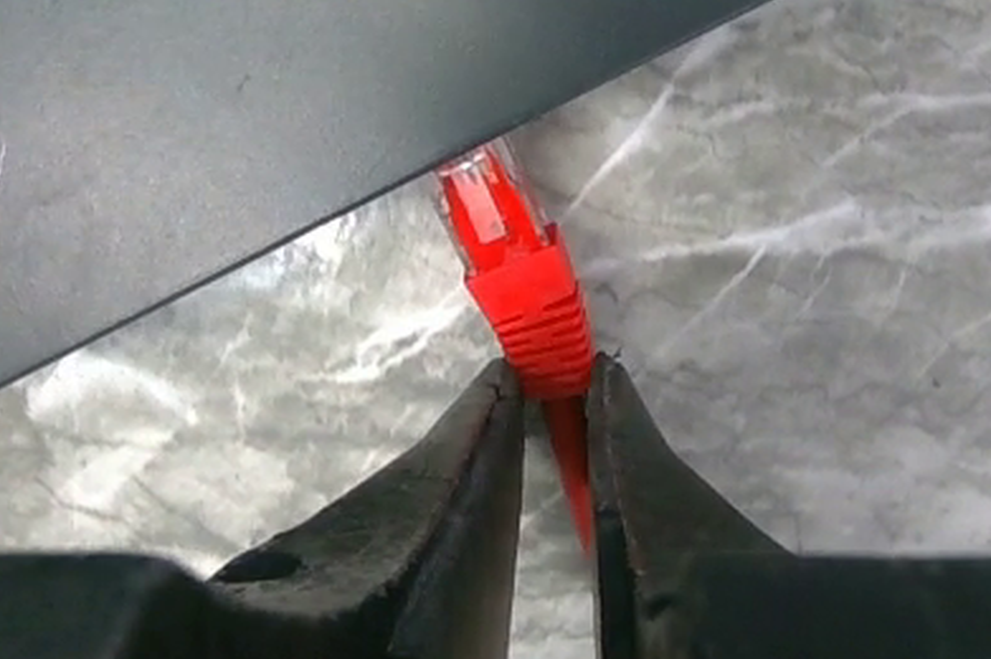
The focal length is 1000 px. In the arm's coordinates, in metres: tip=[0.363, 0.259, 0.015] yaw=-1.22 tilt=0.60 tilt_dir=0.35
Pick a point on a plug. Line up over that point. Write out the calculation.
Plug: at (523, 280)
Where the gripper would land: (553, 384)
Gap right in the image ≈ -0.004 m
Gap up in the image ≈ 0.019 m
Image right, in the arm's axes = (cos(yaw), sin(yaw)) = (cos(-1.22), sin(-1.22)) = (0.344, -0.939)
Image up, in the arm's axes = (-sin(yaw), cos(yaw)) = (0.939, 0.344)
Move = gap right × image right + gap up × image up = -0.004 × (0.344, -0.939) + 0.019 × (0.939, 0.344) = (0.016, 0.010) m
New position = tip + move = (0.363, 0.259) + (0.016, 0.010) = (0.379, 0.269) m
Distance to move = √(0.016² + 0.010²) = 0.019 m
Already lined up (within 0.02 m)? 0.019 < 0.02, so yes
